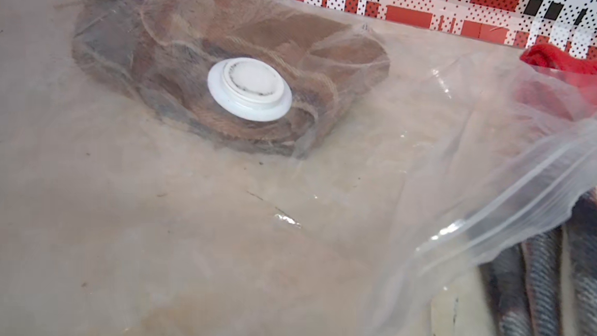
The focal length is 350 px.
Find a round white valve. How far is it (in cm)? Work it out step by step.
Pixel: (248, 87)
Edge pixels: (208, 75), (291, 102)
Size in pixels = √((291 - 208)² + (102 - 75)²) = 87 px
Physical size ≈ 5.9 cm
Distance = focal length × physical size / size in pixels = 350 × 5.9 / 87 = 23.7 cm
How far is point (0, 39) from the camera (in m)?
0.302
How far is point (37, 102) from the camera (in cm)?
25.6
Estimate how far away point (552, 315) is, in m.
0.168
